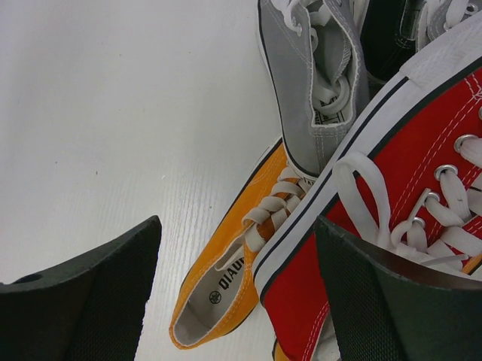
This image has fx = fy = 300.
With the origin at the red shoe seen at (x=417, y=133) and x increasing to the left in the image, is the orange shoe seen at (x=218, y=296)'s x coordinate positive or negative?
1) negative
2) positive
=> 2
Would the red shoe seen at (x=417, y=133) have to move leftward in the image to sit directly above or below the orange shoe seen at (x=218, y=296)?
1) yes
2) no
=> 1
